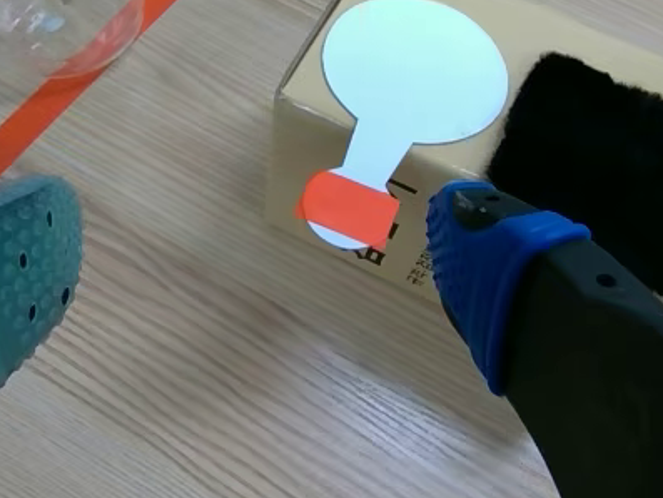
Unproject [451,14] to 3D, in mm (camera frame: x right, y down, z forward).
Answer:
(47, -92, 251)

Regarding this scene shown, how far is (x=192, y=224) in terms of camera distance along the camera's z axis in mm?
315

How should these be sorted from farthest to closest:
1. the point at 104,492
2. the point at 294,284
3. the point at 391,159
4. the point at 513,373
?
the point at 294,284 → the point at 104,492 → the point at 391,159 → the point at 513,373

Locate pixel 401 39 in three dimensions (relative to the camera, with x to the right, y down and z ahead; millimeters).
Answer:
(27, -80, 243)

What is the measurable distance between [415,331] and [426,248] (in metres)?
0.05

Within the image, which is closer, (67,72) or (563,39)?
(563,39)

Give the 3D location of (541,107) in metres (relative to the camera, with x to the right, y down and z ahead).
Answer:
(0.075, -0.051, 0.232)

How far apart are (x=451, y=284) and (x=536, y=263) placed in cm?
2.8

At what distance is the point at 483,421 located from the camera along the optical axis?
290 mm

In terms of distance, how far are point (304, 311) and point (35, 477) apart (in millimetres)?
128

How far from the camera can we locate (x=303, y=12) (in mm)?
379

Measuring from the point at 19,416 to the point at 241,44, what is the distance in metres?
0.22

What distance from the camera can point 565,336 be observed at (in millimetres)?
95

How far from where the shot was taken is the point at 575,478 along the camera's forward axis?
0.316ft

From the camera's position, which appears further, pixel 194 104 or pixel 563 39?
pixel 194 104

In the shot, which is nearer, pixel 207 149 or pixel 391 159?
pixel 391 159

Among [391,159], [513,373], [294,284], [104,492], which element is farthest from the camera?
[294,284]

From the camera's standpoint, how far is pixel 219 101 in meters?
0.35

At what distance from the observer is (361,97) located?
0.23 meters

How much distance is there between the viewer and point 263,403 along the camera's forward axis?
283 mm

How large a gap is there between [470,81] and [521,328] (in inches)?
5.93

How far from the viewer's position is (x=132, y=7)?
324 mm

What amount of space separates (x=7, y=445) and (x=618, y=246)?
0.793ft
